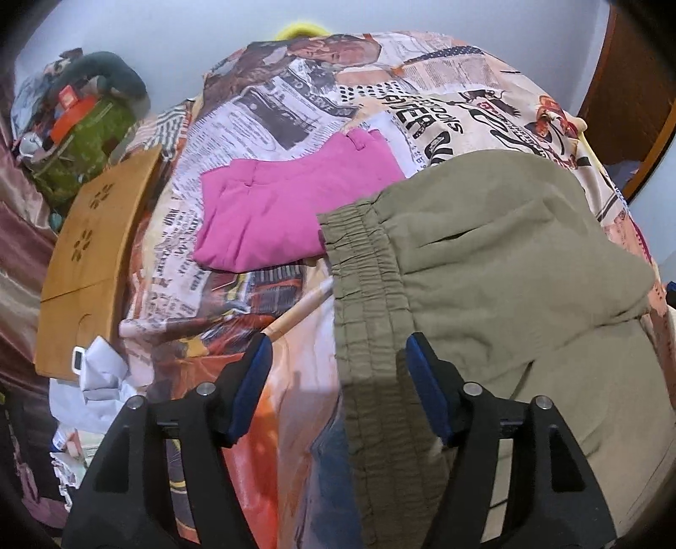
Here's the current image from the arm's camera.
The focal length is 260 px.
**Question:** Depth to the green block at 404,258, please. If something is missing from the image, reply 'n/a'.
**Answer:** n/a

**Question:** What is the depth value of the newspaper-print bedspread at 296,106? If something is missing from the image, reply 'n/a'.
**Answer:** 400 mm

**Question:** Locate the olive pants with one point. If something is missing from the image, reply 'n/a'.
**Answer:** 499,270

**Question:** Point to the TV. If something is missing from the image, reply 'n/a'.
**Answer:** n/a

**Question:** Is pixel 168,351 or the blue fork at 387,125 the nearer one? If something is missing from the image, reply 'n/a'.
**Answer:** n/a

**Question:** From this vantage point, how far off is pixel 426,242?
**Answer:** 183 mm

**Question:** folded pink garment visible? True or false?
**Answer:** true

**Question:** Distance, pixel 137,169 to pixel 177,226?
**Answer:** 314 mm

